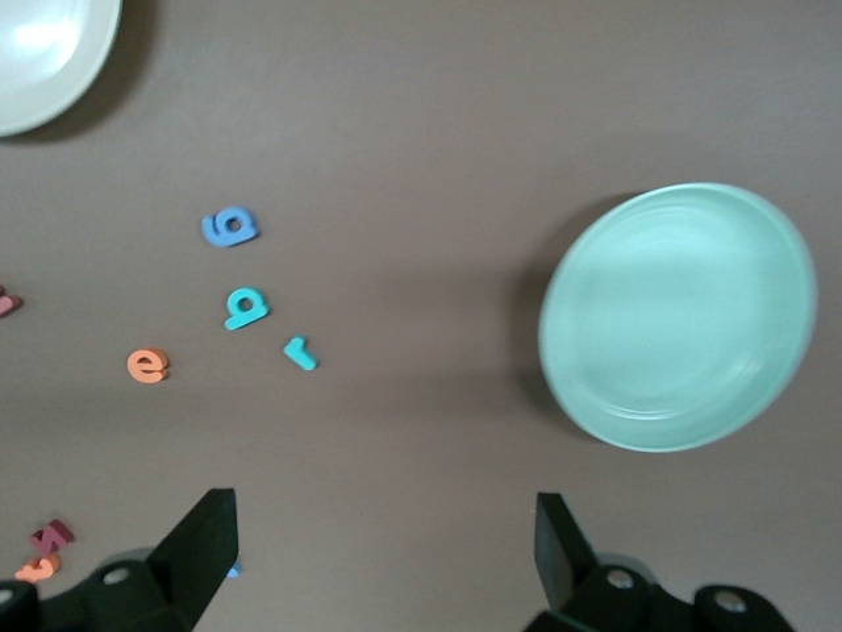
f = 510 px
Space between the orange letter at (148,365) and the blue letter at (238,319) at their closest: 5.3 cm
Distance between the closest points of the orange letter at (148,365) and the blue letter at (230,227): 8.9 cm
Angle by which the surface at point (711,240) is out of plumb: 80°
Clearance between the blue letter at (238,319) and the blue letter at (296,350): 2.5 cm
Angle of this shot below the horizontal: 76°
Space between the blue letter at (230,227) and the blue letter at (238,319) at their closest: 3.0 cm
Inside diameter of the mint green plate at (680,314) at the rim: 19.0 cm
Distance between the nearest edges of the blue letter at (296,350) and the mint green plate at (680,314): 16.1 cm
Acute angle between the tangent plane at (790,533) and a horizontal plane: 0°
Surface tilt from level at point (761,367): 33°
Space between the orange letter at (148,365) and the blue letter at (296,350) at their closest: 8.7 cm
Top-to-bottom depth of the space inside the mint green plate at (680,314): 1.9 cm
